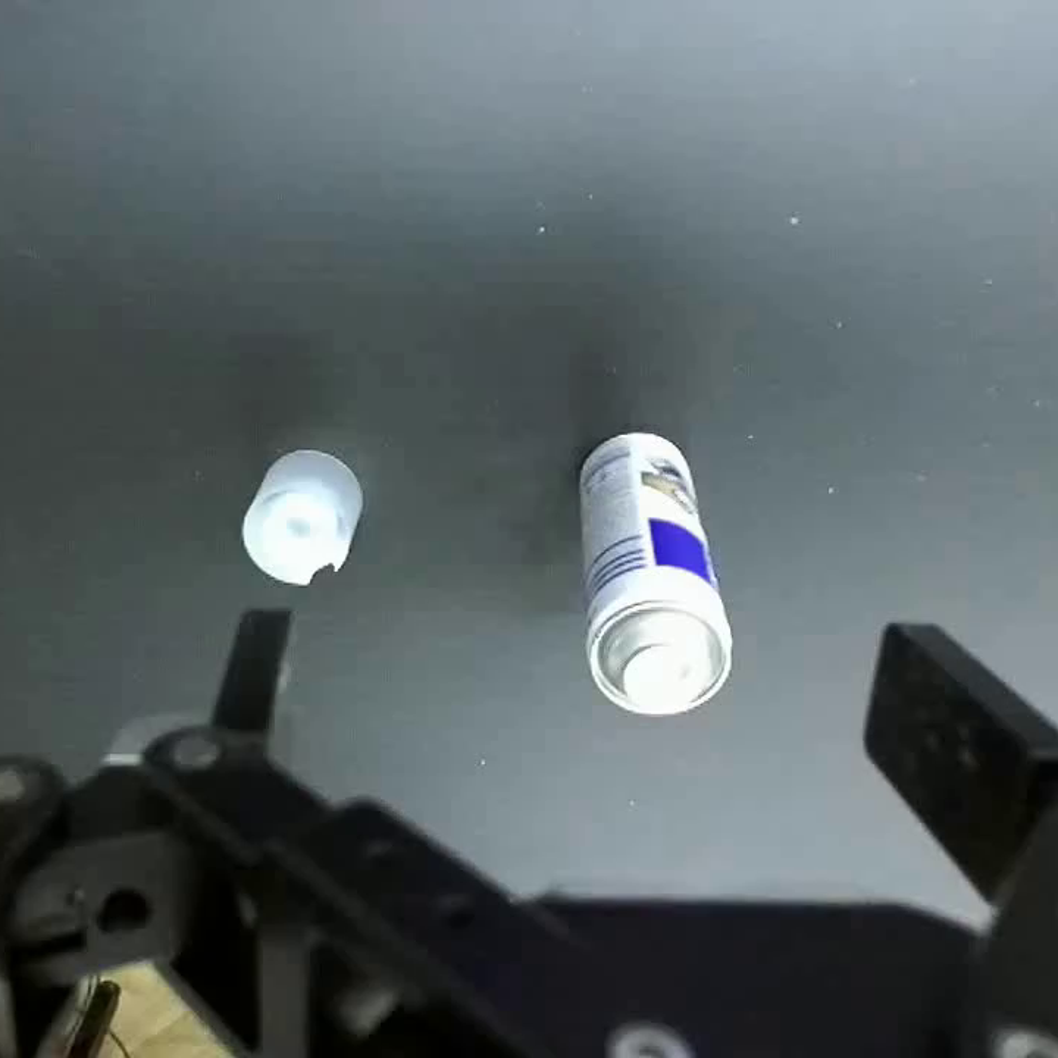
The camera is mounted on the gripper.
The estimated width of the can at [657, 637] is 6 centimetres.
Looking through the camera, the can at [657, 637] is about 45 centimetres away.
